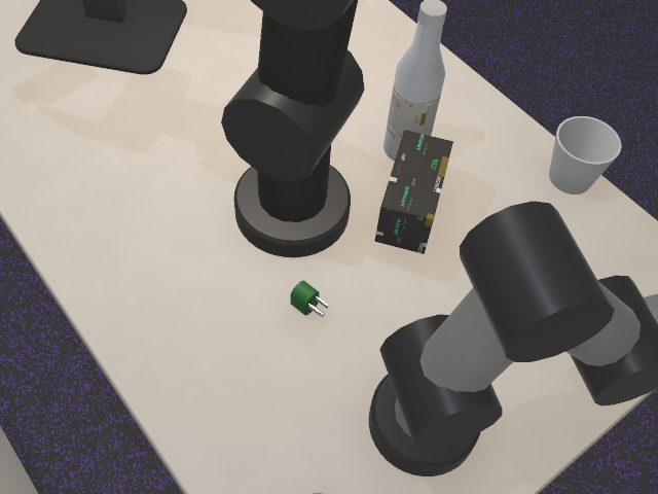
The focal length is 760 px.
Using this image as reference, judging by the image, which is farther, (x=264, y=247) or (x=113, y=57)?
(x=113, y=57)

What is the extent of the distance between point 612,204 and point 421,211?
0.949 feet

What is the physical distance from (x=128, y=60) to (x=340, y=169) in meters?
0.356

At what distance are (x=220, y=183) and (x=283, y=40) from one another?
330 mm

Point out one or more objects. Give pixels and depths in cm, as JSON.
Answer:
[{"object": "plug", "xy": [306, 298], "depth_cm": 85.0}, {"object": "box", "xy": [413, 191], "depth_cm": 90.0}, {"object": "cup", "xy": [585, 146], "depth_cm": 100.9}, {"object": "bottle", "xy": [417, 79], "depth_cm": 90.0}]

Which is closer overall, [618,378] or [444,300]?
[618,378]

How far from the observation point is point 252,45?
113.6 centimetres

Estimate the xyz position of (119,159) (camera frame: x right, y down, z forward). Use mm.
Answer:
(-275, -115, 997)

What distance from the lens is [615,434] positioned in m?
1.606

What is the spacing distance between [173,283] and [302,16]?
15.25 inches

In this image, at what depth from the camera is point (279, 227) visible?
90.4cm

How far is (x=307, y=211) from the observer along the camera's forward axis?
0.901 meters

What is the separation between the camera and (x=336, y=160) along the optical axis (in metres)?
1.016

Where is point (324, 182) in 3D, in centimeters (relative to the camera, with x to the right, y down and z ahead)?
(-0.5, -7.5, 88.3)

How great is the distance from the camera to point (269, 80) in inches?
29.05

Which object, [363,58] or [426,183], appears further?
[363,58]

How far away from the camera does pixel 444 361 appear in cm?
66.0

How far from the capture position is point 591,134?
3.261 ft
